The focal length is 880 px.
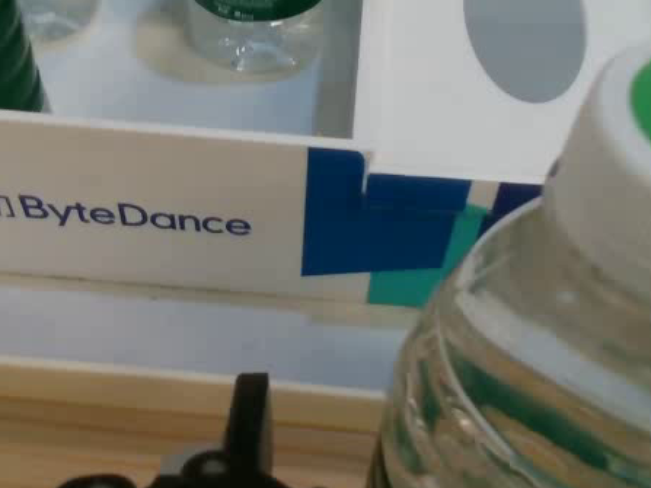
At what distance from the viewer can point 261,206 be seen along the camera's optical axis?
0.891 feet

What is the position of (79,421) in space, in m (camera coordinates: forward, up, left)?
(0.278, -0.056, 0.078)

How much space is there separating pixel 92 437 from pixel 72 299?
56 millimetres

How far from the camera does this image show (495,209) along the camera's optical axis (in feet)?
0.86

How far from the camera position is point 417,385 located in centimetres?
15.5

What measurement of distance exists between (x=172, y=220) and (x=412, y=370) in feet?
0.47

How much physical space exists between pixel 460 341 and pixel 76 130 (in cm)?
15.1

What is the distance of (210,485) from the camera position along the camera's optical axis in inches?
4.99

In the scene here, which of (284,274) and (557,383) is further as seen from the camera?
(284,274)

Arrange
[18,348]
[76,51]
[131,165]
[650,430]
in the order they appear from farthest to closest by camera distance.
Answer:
1. [76,51]
2. [18,348]
3. [131,165]
4. [650,430]

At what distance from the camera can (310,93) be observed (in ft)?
1.21

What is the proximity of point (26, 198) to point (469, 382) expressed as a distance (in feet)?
0.60

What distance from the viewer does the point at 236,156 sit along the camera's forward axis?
25.4cm

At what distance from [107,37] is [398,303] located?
0.18m

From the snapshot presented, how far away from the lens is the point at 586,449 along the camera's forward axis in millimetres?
131

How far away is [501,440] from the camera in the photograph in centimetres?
13.9

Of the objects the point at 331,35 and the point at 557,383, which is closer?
the point at 557,383

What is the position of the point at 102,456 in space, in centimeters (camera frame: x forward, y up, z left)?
(27.2, -6.6, 6.9)

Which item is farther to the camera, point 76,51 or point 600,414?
point 76,51

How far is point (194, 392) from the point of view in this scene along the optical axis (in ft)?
0.89

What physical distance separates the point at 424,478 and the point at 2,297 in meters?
0.20

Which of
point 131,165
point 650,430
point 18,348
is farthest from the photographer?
point 18,348

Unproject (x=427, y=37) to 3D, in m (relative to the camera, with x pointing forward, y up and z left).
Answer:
(0.284, 0.067, -0.033)
